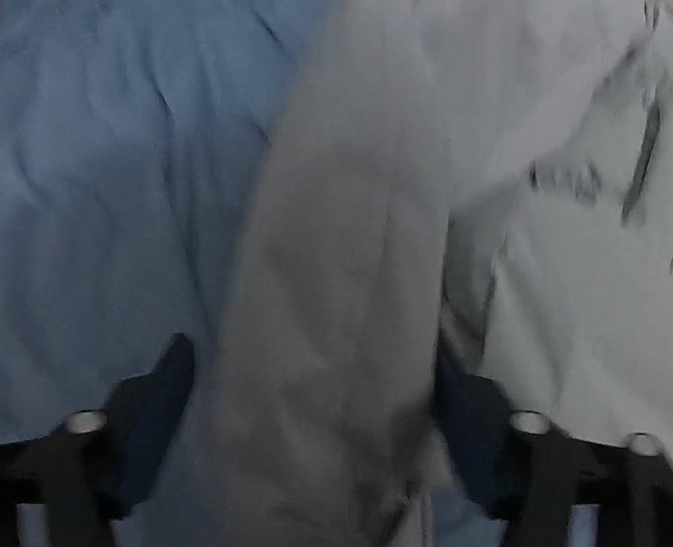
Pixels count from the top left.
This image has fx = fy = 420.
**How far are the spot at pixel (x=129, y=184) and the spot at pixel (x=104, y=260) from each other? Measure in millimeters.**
About 53 mm

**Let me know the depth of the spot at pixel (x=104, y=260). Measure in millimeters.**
About 188 mm

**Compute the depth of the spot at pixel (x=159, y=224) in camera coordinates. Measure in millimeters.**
About 203 mm

